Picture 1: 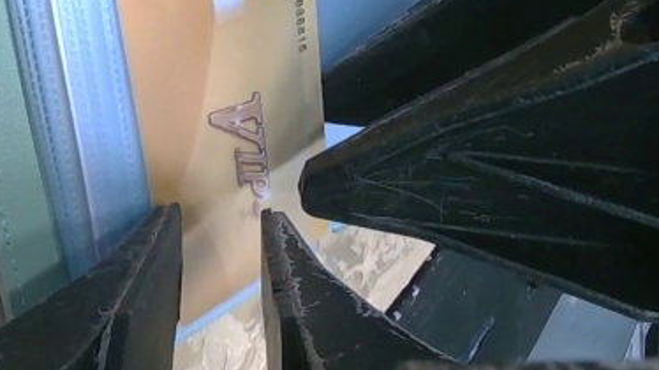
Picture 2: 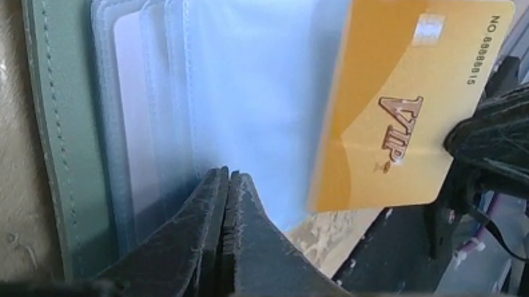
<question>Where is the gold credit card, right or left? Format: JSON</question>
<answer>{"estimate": "right"}</answer>
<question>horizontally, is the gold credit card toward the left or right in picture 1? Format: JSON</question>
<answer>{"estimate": "left"}</answer>
